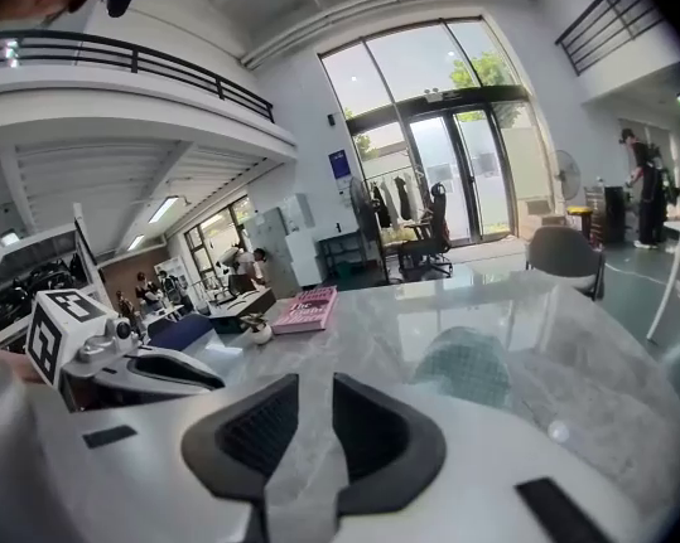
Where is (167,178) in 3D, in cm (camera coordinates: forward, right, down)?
(185.6, -233.3, -134.0)

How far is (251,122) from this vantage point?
2008 millimetres

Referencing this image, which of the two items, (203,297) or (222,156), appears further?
(203,297)

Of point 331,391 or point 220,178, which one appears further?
point 220,178

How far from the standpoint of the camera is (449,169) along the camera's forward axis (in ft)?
9.41

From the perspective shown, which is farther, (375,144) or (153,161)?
(375,144)

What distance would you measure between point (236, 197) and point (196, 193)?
91.5 cm

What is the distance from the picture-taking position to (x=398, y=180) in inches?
110.12

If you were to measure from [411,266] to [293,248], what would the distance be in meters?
1.98

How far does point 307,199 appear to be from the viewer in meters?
3.38

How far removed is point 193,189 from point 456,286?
14.669ft

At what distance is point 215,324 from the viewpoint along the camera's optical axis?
0.59 metres

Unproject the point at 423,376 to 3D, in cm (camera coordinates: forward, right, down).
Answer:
(24.1, 12.1, 14.6)

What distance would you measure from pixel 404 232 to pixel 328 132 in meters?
2.18

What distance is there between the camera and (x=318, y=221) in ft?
11.35

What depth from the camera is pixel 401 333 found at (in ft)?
1.29

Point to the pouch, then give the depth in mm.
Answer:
[459,364], 219 mm

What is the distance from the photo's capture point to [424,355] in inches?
10.37
